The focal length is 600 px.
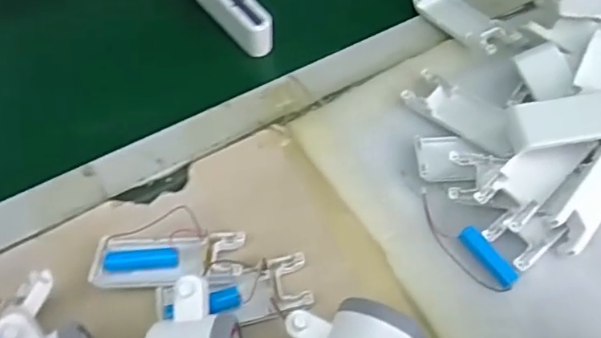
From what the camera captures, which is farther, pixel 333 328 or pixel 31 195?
pixel 31 195

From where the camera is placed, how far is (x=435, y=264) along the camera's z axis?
0.437 metres

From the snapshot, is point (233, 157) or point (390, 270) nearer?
point (390, 270)

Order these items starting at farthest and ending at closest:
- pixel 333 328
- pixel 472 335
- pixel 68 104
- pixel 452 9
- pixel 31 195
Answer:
pixel 68 104 → pixel 452 9 → pixel 31 195 → pixel 472 335 → pixel 333 328

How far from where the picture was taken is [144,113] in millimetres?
684

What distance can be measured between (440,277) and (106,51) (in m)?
0.447

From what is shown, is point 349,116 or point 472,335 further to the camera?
point 349,116

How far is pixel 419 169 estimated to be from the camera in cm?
46.5

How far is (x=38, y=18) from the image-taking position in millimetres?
652

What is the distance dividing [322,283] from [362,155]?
0.364 ft

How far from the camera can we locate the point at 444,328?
16.41 inches

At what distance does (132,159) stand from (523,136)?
30.9 centimetres

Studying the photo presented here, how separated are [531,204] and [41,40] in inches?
20.99

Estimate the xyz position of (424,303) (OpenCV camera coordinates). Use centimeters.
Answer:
(8.8, 9.5, 42.6)

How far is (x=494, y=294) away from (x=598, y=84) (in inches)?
7.48

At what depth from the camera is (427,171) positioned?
18.24 inches

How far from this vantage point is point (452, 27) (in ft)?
1.727

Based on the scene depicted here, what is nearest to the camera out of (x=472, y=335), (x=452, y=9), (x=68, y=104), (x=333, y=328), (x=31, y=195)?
(x=333, y=328)

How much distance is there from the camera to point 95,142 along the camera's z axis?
27.11 inches

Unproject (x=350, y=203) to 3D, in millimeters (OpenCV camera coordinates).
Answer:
(39, 26, 462)

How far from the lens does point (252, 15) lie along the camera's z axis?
518 mm

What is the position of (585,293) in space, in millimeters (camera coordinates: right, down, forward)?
(204, 89, 426)

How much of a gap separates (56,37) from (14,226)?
27.6cm
